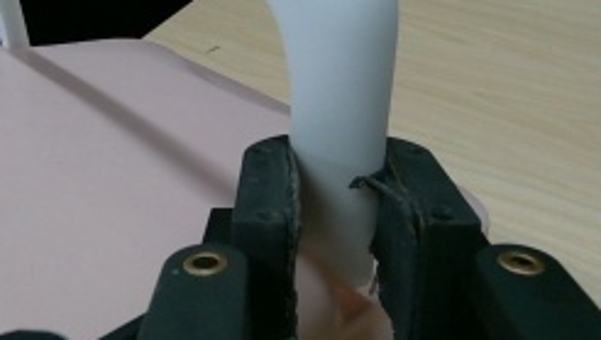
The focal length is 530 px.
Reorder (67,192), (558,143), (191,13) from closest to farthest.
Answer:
(67,192) < (558,143) < (191,13)

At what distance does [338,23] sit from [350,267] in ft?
0.156

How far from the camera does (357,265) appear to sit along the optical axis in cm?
10.4

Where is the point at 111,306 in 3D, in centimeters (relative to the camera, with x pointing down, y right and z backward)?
(2.7, -3.7, -10.5)

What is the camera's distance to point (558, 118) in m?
0.377

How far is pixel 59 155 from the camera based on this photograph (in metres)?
0.181

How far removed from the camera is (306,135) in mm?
94

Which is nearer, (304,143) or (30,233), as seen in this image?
(304,143)

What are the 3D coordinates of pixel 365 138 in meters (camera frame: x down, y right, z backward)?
(-0.006, 0.011, -0.092)

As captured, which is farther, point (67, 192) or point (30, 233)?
point (67, 192)

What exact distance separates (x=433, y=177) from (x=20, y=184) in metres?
0.136

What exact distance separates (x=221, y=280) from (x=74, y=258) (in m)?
0.074

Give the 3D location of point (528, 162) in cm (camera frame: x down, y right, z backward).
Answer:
(-0.5, 15.2, -35.8)

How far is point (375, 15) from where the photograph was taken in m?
0.082

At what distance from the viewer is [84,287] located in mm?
112

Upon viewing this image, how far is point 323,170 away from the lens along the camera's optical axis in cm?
9.5

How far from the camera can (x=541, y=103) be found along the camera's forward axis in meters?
0.391

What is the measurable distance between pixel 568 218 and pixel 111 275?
0.289 m

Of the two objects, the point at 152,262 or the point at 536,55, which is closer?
the point at 152,262

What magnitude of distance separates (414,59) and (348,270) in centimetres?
38.3

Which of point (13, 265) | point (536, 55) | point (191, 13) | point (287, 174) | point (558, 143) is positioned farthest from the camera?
point (191, 13)

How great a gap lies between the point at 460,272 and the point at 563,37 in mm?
423

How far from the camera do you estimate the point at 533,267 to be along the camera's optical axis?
7.2 centimetres
